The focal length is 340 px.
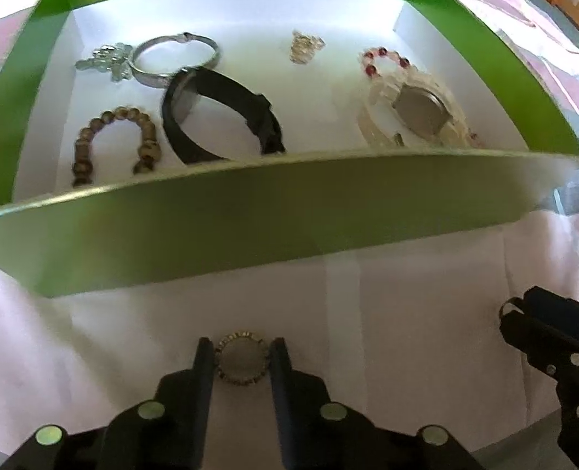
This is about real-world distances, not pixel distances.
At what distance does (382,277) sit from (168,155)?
12.1cm

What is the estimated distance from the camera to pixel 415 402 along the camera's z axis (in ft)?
0.428

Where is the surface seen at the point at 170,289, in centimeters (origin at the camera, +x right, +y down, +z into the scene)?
(-4.9, 2.3, 13.3)

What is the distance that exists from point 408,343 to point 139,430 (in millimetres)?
119

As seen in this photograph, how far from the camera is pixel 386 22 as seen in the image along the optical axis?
25.3cm

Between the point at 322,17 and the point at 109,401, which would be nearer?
the point at 109,401

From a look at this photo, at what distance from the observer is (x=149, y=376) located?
0.116 m

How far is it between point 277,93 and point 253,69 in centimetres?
2.8

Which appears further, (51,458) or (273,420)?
(273,420)

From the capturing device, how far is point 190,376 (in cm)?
8.9

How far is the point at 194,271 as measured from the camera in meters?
0.132

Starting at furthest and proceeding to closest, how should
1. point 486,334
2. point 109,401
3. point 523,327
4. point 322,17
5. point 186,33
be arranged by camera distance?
point 322,17 > point 186,33 > point 486,334 > point 523,327 > point 109,401

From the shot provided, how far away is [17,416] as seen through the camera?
9.4cm

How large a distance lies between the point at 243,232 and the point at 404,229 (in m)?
0.076

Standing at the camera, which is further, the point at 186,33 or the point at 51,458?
the point at 186,33

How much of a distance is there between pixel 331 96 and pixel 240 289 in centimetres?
13.7

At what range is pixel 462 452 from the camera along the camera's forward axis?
59 millimetres

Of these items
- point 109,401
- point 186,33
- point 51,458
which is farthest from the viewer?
point 186,33

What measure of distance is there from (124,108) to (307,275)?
0.136m

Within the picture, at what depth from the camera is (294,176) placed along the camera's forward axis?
8.8 centimetres

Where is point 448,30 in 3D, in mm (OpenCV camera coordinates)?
(128, -157, 205)

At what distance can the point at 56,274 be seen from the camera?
10.1 centimetres

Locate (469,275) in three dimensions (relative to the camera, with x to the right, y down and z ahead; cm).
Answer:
(9.8, 1.9, 16.3)
